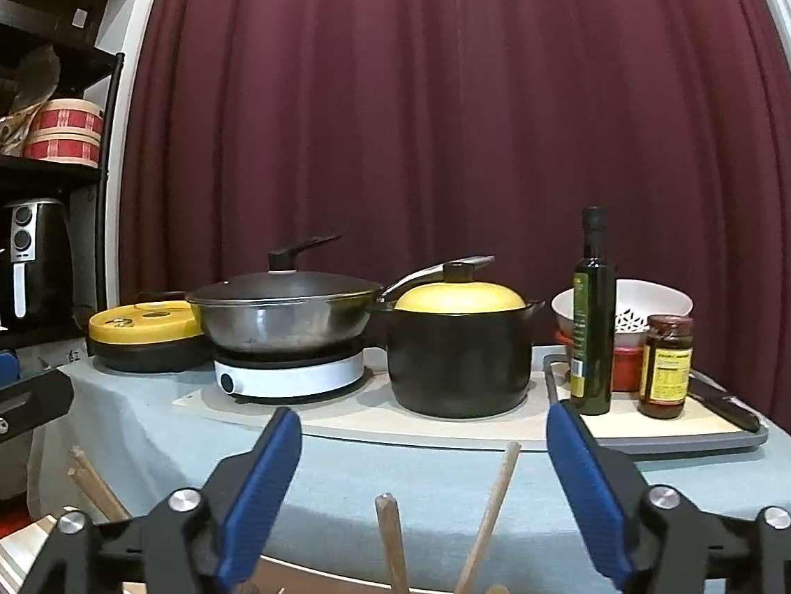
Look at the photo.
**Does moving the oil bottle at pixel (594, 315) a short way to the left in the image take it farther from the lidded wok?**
no

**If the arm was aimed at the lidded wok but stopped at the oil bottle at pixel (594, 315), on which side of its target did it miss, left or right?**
right

